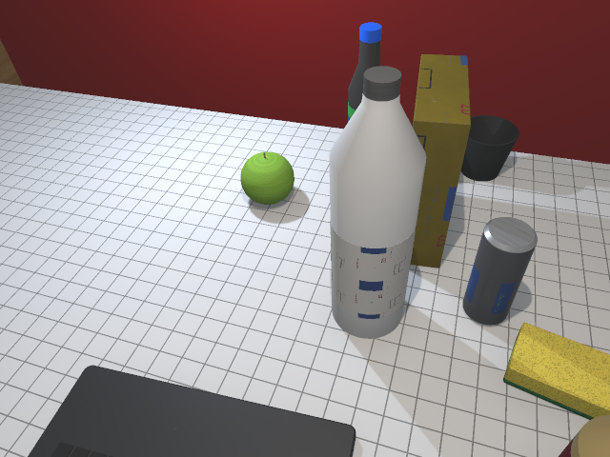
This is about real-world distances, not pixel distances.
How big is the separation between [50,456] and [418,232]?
471mm

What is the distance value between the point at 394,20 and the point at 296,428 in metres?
0.743

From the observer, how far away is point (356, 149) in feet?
1.321

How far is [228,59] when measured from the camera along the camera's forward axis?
1062 mm

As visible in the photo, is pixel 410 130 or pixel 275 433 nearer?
pixel 410 130

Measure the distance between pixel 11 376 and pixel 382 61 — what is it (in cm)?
81.4

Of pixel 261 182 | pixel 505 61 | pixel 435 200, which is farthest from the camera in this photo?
pixel 505 61

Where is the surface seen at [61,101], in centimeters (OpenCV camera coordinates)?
(-53.0, -27.7, 103.4)

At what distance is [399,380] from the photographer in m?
0.524

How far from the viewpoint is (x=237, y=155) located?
85.2 cm

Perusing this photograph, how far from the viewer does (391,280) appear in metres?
0.495

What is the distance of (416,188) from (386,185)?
3.8 centimetres

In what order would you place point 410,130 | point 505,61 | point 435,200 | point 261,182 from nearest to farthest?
point 410,130 < point 435,200 < point 261,182 < point 505,61

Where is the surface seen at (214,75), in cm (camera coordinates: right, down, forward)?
(-20.9, -35.5, 110.3)

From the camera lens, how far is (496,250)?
0.487 m

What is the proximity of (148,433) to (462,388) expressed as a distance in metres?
0.333

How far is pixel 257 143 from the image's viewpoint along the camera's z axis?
877 mm

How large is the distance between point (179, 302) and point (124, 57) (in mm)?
788

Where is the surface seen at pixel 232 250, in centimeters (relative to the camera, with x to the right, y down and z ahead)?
(-10.4, 3.2, 68.0)

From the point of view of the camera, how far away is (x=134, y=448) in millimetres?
472

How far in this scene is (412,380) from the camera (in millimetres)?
523

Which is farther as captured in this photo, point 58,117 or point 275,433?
point 58,117

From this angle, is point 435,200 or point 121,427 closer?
point 121,427
